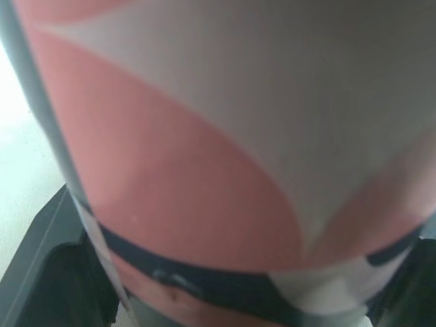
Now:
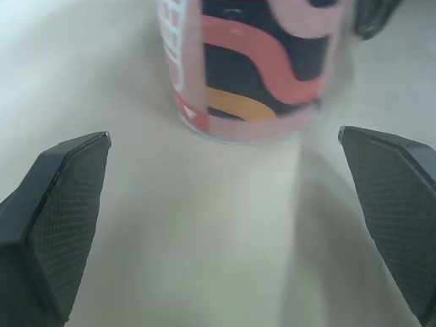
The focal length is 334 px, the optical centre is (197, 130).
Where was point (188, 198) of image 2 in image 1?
out of view
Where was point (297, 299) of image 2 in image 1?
out of view
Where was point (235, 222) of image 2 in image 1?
out of view
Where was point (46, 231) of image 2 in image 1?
on the gripper
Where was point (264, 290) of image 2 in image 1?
out of view
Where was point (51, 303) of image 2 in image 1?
on the gripper
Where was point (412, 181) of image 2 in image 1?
on the gripper
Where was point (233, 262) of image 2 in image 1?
out of view
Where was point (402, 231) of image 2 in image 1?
on the gripper
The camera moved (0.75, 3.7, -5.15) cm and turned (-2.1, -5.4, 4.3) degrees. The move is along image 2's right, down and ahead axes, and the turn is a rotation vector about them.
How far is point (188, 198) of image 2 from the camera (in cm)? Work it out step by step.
Same point in image 1: out of view, so can't triangulate
Estimated depth ≈ 11.4 cm
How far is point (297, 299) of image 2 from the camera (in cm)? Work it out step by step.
Same point in image 1: out of view, so can't triangulate
Estimated depth ≈ 8.8 cm
